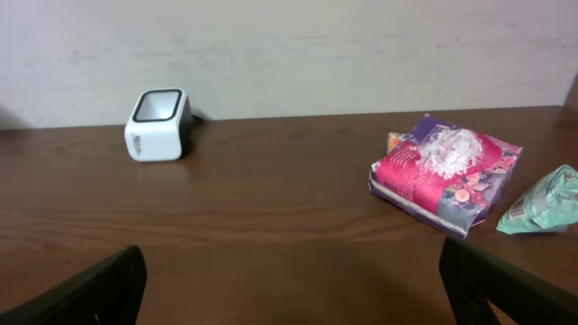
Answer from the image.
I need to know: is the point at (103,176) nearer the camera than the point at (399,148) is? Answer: no
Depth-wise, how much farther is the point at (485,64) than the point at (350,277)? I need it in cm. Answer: 27.3 centimetres
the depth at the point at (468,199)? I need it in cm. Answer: 29.1 centimetres
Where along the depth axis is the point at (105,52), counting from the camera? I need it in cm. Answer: 54.5 centimetres
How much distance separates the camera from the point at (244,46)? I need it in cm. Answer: 53.6 centimetres
